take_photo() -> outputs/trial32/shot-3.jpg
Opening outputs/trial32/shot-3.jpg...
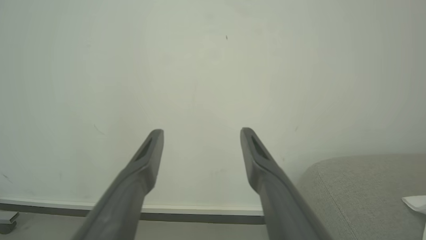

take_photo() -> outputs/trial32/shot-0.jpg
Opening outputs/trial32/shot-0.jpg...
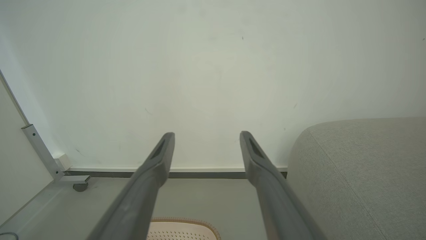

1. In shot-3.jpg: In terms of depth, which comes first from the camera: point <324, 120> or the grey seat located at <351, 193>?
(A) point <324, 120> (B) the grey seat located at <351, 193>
(B) the grey seat located at <351, 193>
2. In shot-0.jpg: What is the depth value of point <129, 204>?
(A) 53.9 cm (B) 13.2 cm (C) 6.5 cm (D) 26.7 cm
(C) 6.5 cm
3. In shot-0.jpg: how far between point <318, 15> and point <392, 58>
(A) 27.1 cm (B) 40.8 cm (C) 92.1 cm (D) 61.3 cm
(A) 27.1 cm
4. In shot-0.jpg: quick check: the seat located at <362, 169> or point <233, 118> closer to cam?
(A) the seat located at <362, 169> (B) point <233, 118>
(A) the seat located at <362, 169>
